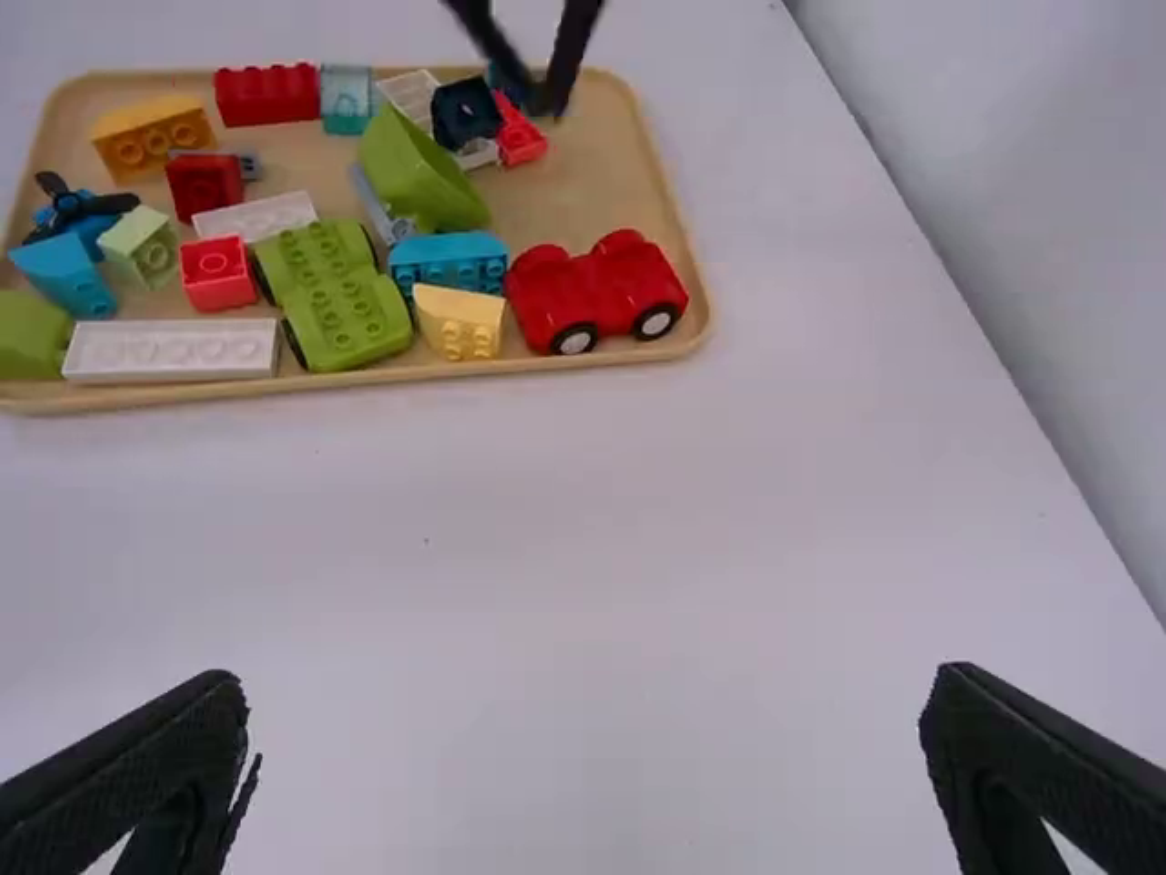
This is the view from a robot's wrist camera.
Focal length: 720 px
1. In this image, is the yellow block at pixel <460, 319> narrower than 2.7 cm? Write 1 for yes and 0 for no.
0
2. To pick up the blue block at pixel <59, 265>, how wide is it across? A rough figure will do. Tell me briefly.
About 3 cm.
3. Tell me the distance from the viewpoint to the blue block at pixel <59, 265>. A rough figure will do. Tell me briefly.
It's about 35 cm away.
